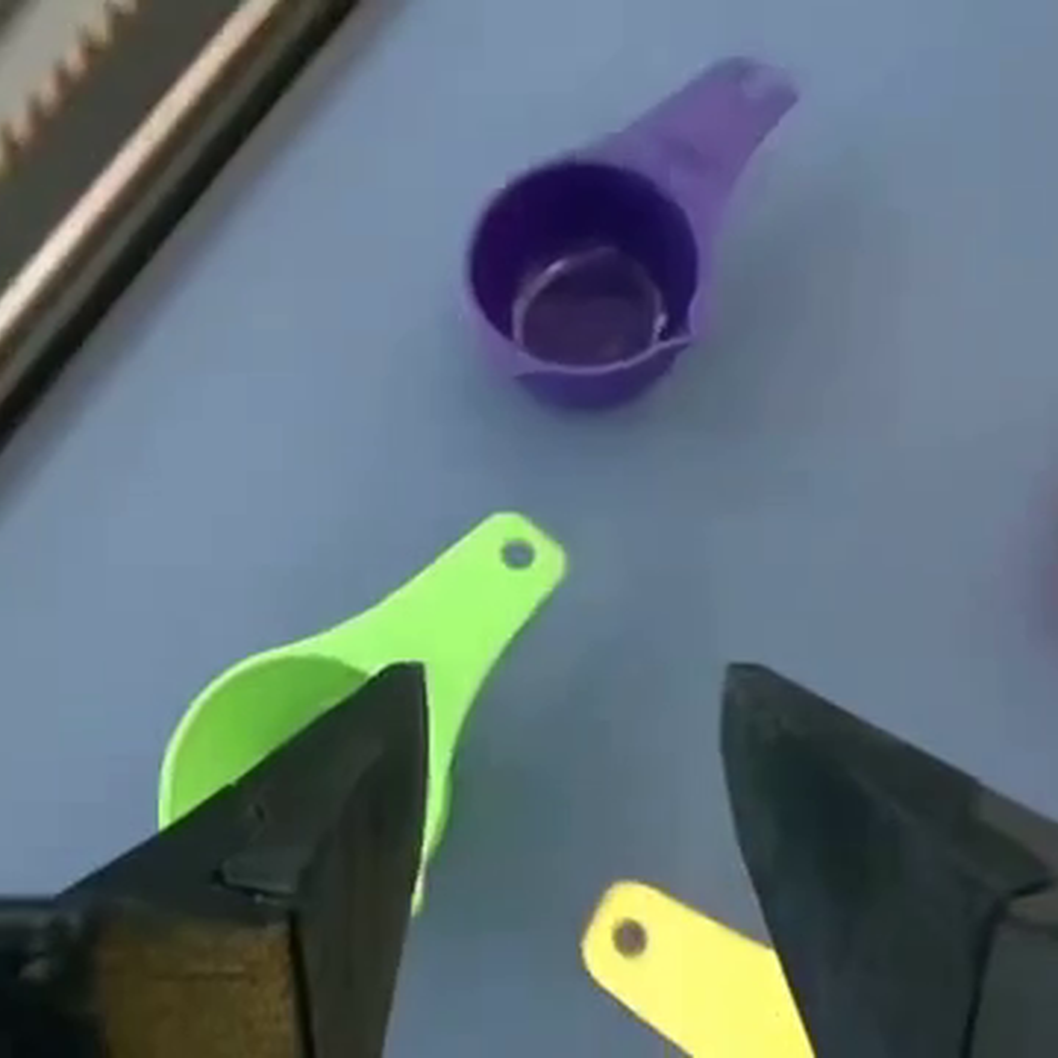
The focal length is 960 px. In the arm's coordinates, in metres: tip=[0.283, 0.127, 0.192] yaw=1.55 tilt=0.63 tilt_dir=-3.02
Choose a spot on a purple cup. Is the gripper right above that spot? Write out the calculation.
Purple cup: pixel (577, 265)
Where the gripper would land: (591, 773)
Offset right in the picture ≈ 0.000 m
Offset up in the picture ≈ 0.174 m
Picture right, in the arm's axes = (cos(yaw), sin(yaw)) = (cos(1.55), sin(1.55)) = (0.021, 1.000)
Picture up, in the arm's axes = (-sin(yaw), cos(yaw)) = (-1.000, 0.021)
Move = offset right · picture right + offset up · picture up = 0.000 · (0.021, 1.000) + 0.174 · (-1.000, 0.021) = (-0.174, 0.004) m
Goal = tip + move = (0.283, 0.127) + (-0.174, 0.004) = (0.109, 0.131) m
Distance to move = √((-0.174)² + 0.004²) = 0.174 m
Lined up (within 0.02 m)? 0.174 ≥ 0.02, so no
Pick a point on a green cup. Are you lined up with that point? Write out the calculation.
Green cup: pixel (233, 724)
Where the gripper would land: (591, 773)
Offset right in the picture ≈ -0.109 m
Offset up in the picture ≈ 0.014 m
Picture right, in the arm's axes = (cos(yaw), sin(yaw)) = (cos(1.55), sin(1.55)) = (0.021, 1.000)
Picture up, in the arm's axes = (-sin(yaw), cos(yaw)) = (-1.000, 0.021)
Move = offset right · picture right + offset up · picture up = -0.109 · (0.021, 1.000) + 0.014 · (-1.000, 0.021) = (-0.016, -0.109) m
Goal = tip + move = (0.283, 0.127) + (-0.016, -0.109) = (0.267, 0.018) m
Distance to move = √((-0.016)² + (-0.109)²) = 0.110 m
Lined up (within 0.02 m)? 0.110 ≥ 0.02, so no
